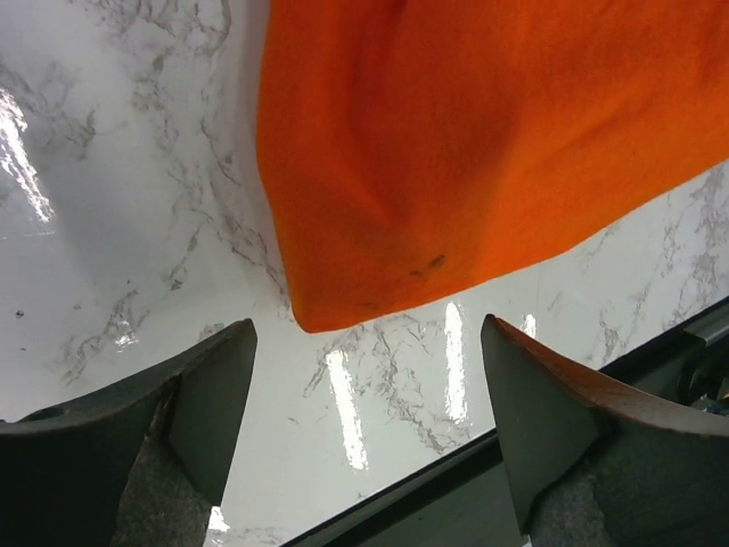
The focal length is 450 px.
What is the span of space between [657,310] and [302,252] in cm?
28.8

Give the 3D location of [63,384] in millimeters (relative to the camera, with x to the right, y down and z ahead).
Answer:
(-106, 38, 152)

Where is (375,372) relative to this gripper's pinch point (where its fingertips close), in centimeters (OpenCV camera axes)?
(0.4, 2.8, 6.7)

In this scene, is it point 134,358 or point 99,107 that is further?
point 134,358

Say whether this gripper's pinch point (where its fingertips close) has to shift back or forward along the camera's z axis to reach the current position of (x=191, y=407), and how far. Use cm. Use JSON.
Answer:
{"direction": "back", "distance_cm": 5.3}

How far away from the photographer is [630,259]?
10.97 inches

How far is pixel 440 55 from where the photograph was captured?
0.444ft

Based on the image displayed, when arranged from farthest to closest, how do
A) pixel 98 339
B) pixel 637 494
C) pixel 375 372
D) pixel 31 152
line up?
pixel 375 372 → pixel 98 339 → pixel 31 152 → pixel 637 494

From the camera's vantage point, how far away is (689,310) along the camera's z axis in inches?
13.54

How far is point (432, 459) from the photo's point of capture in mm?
266

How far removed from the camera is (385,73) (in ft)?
0.456

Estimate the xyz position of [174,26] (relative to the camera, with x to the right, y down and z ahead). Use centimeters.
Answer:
(-5.7, -7.2, 12.8)

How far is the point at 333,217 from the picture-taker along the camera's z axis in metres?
0.148

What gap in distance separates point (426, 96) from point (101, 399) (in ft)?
0.390

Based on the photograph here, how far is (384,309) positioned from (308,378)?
5.5cm

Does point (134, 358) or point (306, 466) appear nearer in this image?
point (134, 358)

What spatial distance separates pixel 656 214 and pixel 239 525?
29.4 cm

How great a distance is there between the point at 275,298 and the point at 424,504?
18.6cm

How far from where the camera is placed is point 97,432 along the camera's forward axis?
6.4 cm

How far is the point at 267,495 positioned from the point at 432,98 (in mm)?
192

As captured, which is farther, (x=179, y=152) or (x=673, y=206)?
(x=673, y=206)

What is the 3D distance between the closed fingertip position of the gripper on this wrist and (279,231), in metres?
0.045

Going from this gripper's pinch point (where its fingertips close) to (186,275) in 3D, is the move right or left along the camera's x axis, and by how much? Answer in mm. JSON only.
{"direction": "left", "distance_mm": 63}

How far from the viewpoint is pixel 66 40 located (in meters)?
0.118

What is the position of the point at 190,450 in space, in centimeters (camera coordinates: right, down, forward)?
(-3.9, 3.8, 9.6)

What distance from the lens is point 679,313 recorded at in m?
0.338

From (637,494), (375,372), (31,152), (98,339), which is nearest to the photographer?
(637,494)
